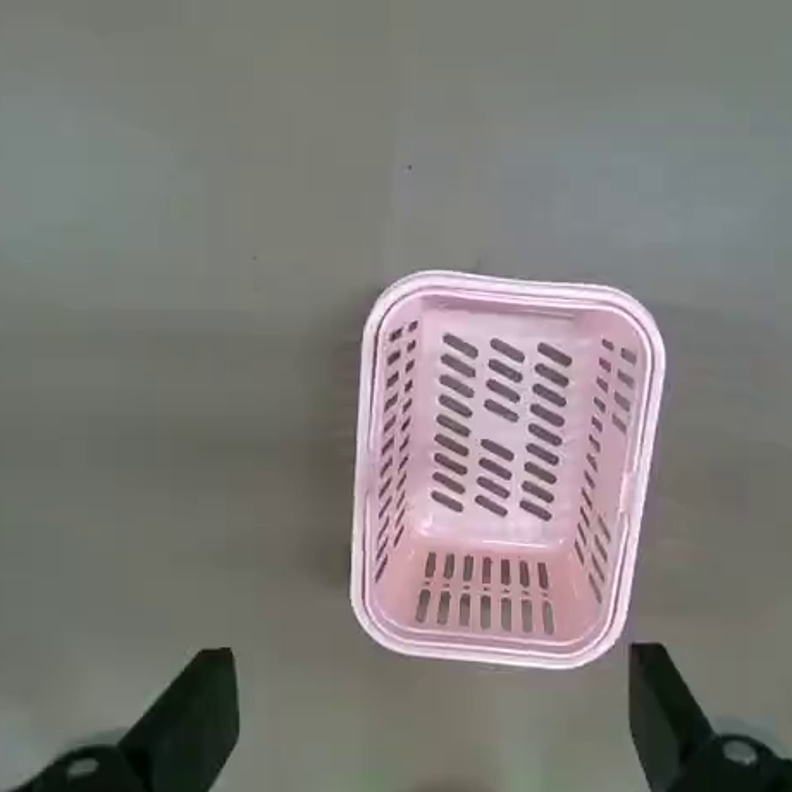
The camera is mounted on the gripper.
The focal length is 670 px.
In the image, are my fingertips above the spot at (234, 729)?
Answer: yes
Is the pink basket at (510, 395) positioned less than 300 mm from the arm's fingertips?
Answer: no
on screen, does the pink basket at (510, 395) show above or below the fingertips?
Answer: above
